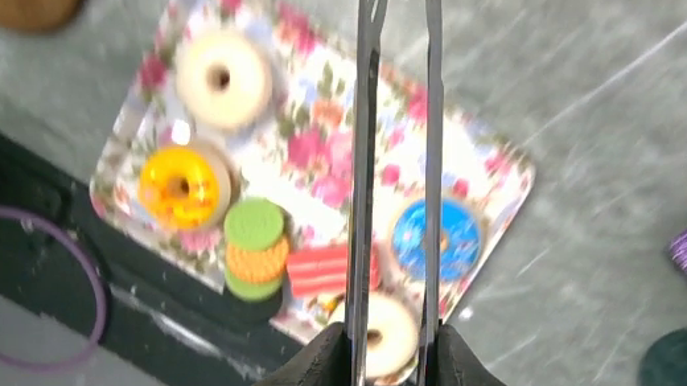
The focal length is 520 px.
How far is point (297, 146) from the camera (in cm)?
39.9
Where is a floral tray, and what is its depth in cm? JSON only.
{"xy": [291, 159], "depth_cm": 40.2}
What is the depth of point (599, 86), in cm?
37.3
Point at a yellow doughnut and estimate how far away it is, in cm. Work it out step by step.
Location: (185, 184)
Opposite edges: (139, 187), (230, 187)
Span in the image = 230 - 139 = 91 px
Real span ≈ 6.6 cm
Depth = focal length · real span / span in the image = 520 · 6.6 / 91 = 37.7 cm
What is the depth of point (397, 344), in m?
0.39
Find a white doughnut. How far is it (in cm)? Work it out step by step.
Location: (223, 78)
Opposite edges: (189, 45), (258, 114)
Span in the image = √((258 - 189)² + (114 - 45)²) = 98 px
Real span ≈ 7.0 cm
Depth = focal length · real span / span in the image = 520 · 7.0 / 98 = 37.1 cm
